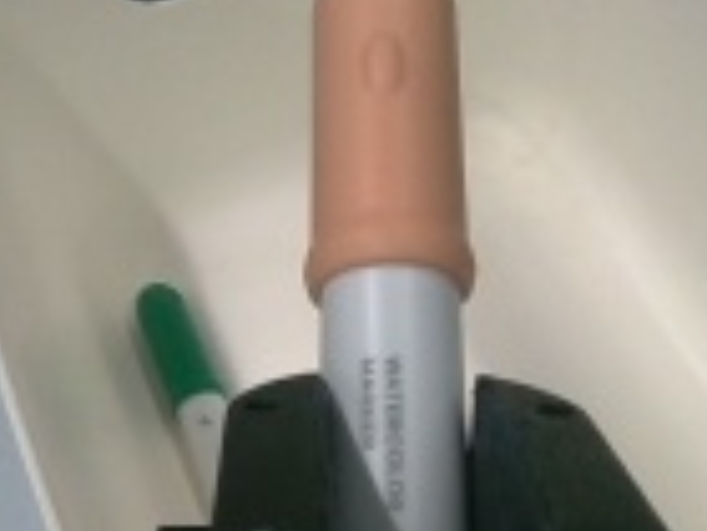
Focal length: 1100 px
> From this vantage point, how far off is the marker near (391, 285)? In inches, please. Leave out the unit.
4.3
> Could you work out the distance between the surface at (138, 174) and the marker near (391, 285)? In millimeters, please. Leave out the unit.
254
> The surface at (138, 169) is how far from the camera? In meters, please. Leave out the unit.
0.349
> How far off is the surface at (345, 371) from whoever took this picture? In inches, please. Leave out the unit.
4.1
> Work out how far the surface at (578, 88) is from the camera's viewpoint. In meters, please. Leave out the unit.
0.356
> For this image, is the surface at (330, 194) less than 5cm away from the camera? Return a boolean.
false
